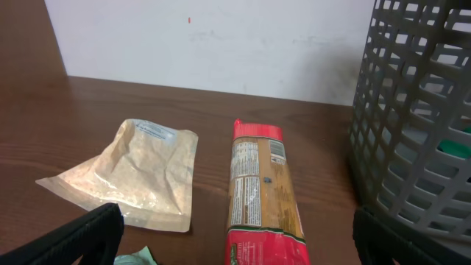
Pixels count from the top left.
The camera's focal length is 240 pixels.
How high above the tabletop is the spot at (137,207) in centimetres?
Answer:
1.9 centimetres.
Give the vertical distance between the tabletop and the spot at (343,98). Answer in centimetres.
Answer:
1.9 centimetres.
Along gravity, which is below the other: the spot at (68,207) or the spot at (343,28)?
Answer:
The spot at (68,207).
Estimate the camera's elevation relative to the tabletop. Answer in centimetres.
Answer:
24.7 centimetres.
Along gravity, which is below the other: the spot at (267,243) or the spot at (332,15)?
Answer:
The spot at (267,243).
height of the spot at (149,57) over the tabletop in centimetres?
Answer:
7.1 centimetres.
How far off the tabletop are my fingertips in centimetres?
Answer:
16.8 centimetres.
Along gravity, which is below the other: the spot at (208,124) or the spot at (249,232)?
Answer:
The spot at (208,124).
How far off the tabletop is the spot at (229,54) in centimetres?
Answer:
9.8 centimetres.
